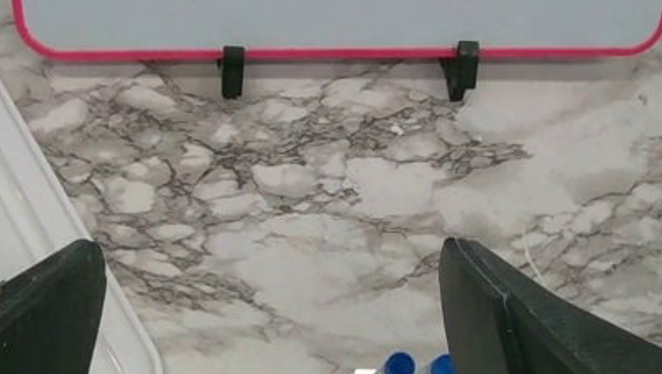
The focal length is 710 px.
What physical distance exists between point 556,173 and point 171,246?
0.831ft

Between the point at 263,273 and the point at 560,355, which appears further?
the point at 263,273

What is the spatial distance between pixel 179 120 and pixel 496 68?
223 millimetres

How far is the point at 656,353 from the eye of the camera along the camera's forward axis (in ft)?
0.291

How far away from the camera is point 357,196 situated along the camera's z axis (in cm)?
44.7

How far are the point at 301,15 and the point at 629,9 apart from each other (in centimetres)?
21.7

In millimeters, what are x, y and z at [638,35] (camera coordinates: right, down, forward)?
(205, -102, 476)

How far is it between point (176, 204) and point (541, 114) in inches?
9.97

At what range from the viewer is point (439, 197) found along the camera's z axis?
0.454 meters

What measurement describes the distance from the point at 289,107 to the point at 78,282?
0.343 m

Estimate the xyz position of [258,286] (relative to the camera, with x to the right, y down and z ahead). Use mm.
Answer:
(-42, 57, 414)

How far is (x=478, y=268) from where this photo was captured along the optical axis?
0.124 m

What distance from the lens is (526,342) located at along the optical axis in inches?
3.75

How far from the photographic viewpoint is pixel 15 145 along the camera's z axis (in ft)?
1.349

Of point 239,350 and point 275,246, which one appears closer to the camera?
point 239,350

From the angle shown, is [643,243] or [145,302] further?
[643,243]

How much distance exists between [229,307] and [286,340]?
1.48 inches

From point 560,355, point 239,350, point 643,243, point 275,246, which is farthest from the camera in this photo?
point 643,243

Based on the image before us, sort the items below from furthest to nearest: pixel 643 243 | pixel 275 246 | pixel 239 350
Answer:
pixel 643 243
pixel 275 246
pixel 239 350

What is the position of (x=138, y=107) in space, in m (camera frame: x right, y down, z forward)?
(-0.122, -0.051, 0.447)

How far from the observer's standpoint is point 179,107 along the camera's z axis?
451 millimetres

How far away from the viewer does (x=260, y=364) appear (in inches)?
15.64

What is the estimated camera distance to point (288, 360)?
401 millimetres
